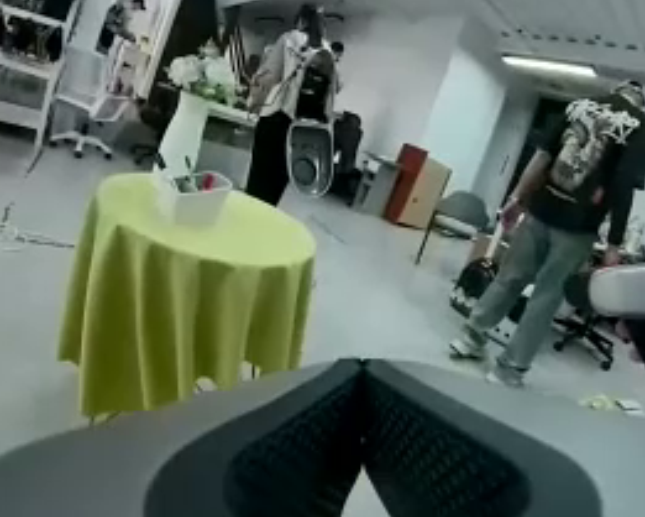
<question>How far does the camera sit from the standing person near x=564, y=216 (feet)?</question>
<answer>4.9 feet</answer>
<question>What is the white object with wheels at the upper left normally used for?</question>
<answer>Sitting at a desk</answer>
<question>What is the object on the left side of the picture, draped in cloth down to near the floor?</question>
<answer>A round table</answer>
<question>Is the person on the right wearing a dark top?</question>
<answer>Yes, it's dark</answer>
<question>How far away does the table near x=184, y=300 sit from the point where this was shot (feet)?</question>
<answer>2.1 feet</answer>
